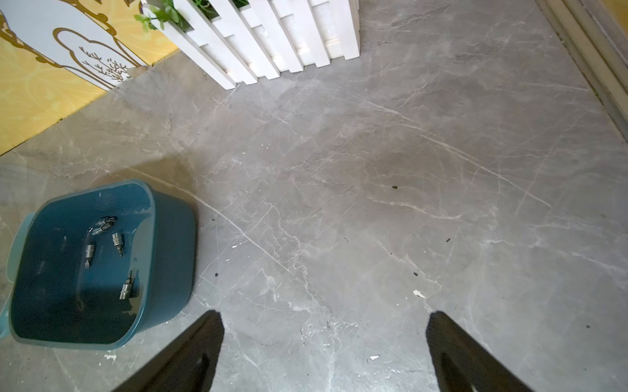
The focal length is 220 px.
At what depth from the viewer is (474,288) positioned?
0.621 feet

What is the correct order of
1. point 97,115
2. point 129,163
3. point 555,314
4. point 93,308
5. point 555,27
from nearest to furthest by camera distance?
1. point 555,314
2. point 555,27
3. point 93,308
4. point 129,163
5. point 97,115

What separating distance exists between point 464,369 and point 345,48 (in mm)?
289

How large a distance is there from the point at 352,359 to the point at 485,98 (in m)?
0.267

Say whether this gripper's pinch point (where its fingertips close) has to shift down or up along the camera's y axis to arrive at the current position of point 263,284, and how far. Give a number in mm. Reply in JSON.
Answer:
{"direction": "down", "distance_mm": 42}

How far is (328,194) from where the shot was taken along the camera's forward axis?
0.814 feet

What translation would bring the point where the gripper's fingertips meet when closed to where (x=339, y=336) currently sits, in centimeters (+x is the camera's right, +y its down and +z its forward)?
(1.7, 7.6, 11.9)

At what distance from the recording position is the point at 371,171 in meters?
0.239

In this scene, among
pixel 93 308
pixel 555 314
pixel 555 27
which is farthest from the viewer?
pixel 93 308

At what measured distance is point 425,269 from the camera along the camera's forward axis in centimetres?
20.4

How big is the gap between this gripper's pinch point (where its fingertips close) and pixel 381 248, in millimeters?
138

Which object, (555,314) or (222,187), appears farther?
(222,187)

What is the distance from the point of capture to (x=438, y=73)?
0.238 m

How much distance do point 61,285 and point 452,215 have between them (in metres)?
0.530

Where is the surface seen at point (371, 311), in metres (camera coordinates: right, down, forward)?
(0.048, 0.102, 0.210)

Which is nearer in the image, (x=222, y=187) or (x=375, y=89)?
(x=375, y=89)

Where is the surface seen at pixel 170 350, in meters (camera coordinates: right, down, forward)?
(-0.048, 0.046, 0.071)

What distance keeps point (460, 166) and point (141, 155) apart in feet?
1.503

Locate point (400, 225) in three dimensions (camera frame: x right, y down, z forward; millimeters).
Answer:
(79, 27, 218)

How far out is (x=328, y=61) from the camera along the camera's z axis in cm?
28.0

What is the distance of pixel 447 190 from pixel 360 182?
0.083m

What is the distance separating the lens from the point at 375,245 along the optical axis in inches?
8.73

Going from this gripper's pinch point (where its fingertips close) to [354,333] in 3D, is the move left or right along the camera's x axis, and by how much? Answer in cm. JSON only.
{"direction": "right", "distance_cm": 3.1}

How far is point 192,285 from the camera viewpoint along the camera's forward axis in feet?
0.917

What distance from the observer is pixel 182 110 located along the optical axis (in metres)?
0.357

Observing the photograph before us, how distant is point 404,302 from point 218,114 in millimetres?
331

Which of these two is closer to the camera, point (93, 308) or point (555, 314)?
point (555, 314)
